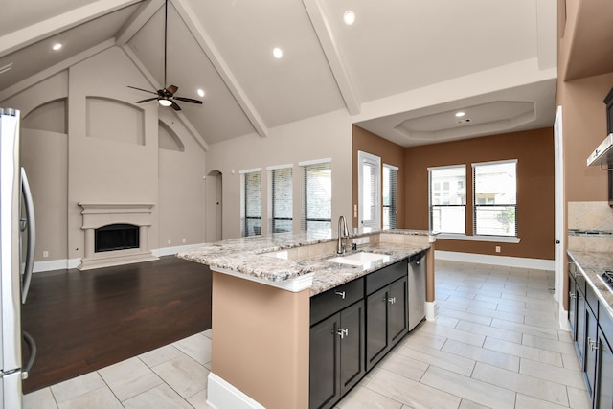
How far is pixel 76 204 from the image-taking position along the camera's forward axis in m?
6.07

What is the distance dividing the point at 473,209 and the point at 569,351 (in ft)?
14.1

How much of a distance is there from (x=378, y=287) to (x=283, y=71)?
432 centimetres

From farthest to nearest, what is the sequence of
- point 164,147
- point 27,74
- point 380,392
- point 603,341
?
1. point 164,147
2. point 27,74
3. point 380,392
4. point 603,341

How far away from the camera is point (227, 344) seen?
6.10 ft

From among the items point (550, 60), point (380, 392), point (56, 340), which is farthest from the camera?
point (550, 60)

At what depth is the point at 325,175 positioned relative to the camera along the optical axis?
5.85m

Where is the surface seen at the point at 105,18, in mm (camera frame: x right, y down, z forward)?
(-3734, -3457, 5293)

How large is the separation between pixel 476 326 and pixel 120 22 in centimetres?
804

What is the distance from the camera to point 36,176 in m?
5.66

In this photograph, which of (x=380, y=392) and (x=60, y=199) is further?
(x=60, y=199)

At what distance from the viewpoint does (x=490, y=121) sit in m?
5.81

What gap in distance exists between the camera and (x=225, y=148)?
790 cm

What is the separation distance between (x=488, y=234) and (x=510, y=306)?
3.03m

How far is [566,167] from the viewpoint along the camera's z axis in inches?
120

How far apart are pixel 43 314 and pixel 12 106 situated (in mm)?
4452

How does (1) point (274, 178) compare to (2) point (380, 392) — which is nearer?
(2) point (380, 392)

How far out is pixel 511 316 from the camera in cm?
342

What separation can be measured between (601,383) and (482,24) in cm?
375

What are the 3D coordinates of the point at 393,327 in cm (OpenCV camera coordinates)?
(77, 109, 253)

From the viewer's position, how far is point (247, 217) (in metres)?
7.65

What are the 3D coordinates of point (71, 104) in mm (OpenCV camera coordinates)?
(-4940, -2093, 5977)

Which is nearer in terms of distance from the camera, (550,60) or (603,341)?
(603,341)
